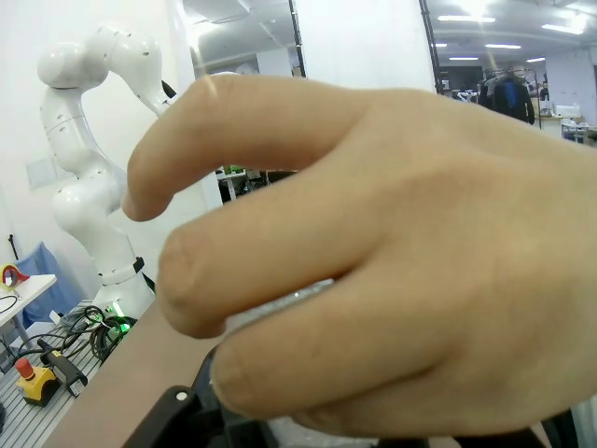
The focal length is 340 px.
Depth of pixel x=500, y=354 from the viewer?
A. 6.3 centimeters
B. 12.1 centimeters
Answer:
A. 6.3 centimeters
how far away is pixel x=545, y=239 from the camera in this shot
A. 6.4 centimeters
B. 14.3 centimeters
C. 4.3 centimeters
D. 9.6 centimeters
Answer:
A. 6.4 centimeters
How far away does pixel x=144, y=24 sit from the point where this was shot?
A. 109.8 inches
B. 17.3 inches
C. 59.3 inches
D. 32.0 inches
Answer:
C. 59.3 inches
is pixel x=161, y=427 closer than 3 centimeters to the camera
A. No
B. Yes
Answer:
A. No
